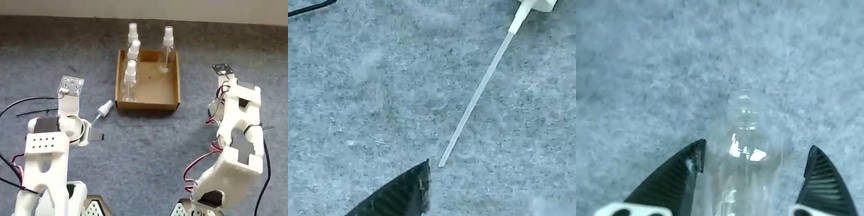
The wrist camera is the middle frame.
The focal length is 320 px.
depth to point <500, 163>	17.4 centimeters.
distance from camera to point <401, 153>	18.1 centimeters.
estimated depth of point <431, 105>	17.5 centimeters.
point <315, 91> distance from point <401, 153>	6.0 centimeters.
